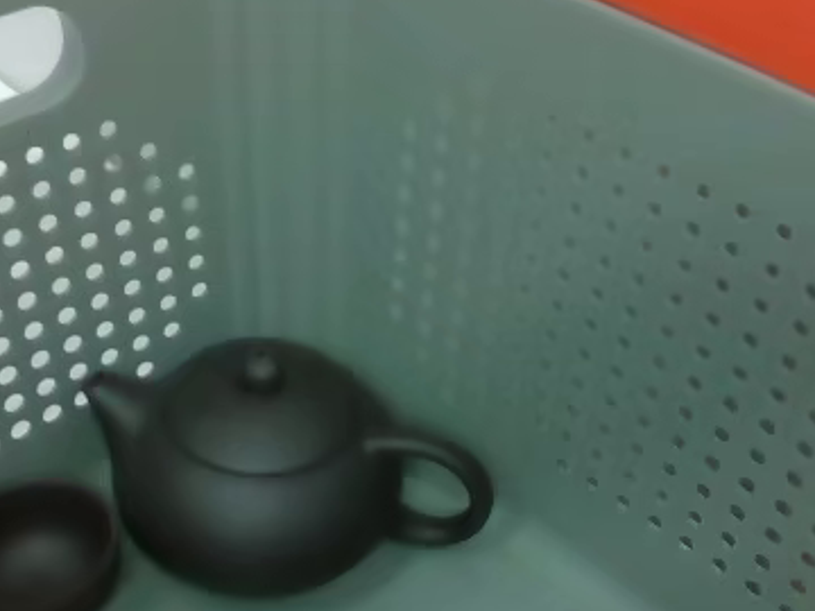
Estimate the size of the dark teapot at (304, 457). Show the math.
Physical size ≈ 8.7 cm
Edges: (118, 502), (408, 432)
Apparent size = √((408 − 118)² + (502 − 432)²) = 298 px
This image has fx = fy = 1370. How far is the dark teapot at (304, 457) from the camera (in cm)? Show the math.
Depth = focal length × physical size ÷ apparent size = 1370 × 8.7 ÷ 298 = 40.0 cm
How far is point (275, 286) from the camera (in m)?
0.42
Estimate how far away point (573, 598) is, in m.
0.40
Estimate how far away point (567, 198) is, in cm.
33.5
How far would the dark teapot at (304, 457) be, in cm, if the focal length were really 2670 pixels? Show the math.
Depth = focal length × physical size ÷ apparent size = 2670 × 8.7 ÷ 298 = 77.9 cm
